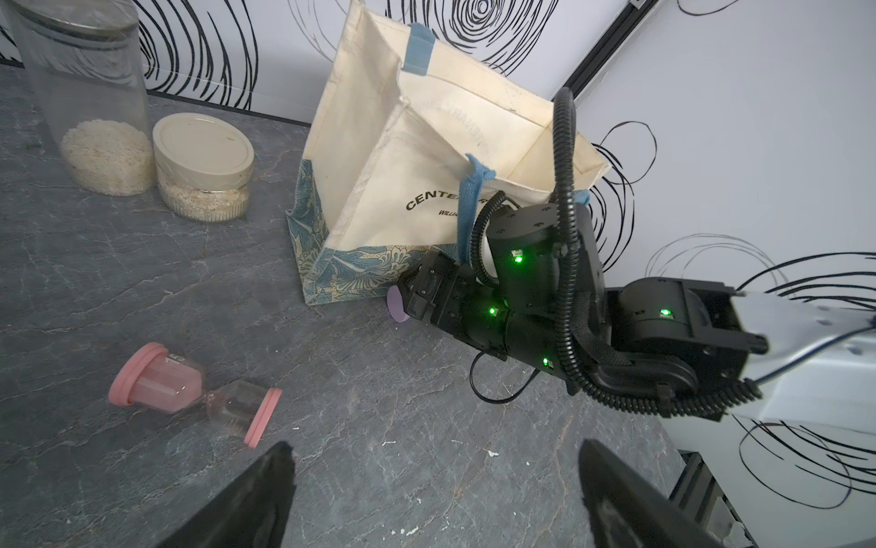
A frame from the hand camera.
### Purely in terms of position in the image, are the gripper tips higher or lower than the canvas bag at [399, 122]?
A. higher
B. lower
B. lower

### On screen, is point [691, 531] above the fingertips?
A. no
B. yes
A. no

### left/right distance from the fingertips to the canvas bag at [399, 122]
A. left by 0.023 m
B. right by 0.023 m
A. left by 0.023 m

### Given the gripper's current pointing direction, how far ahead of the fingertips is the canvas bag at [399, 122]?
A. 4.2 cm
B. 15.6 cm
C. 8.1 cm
B. 15.6 cm

